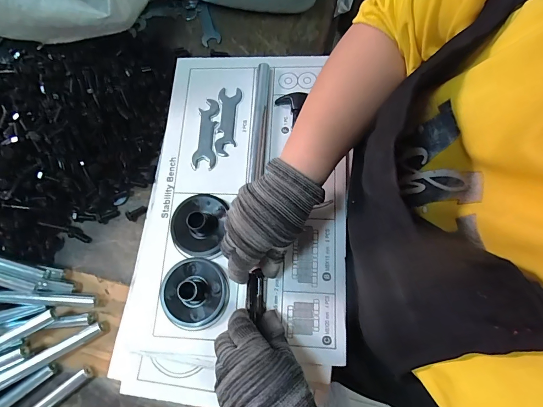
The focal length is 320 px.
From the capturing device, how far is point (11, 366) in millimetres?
359

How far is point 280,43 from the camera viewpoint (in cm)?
48.1

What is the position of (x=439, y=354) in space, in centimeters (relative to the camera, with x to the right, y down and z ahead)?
(10.1, 9.1, 19.4)

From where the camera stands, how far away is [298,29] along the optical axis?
0.485 metres

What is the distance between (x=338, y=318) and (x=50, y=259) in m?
0.363

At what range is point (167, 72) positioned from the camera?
18.59 inches

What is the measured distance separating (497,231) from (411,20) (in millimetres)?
188

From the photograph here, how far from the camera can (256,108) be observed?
0.414 m

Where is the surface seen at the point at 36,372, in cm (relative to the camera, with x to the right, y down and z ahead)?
(-26.8, 19.2, 36.7)

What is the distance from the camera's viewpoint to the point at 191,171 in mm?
399

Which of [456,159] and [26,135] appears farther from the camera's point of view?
[26,135]

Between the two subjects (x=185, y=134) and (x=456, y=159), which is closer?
(x=456, y=159)

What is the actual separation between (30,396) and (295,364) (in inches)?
12.65

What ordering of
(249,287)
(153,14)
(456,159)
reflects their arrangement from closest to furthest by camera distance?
(456,159), (249,287), (153,14)

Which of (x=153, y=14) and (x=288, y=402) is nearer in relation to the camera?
(x=288, y=402)

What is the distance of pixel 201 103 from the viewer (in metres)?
0.418

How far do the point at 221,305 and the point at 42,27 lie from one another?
0.392 meters

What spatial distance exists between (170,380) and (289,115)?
0.337 metres

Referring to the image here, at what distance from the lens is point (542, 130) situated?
14.8 cm

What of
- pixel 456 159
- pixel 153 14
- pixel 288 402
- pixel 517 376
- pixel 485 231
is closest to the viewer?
pixel 517 376

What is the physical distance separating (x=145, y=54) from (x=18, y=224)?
28.4 cm

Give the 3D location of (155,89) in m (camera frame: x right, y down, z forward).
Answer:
(-0.164, -0.161, 0.457)

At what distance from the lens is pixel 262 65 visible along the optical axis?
41.7 centimetres
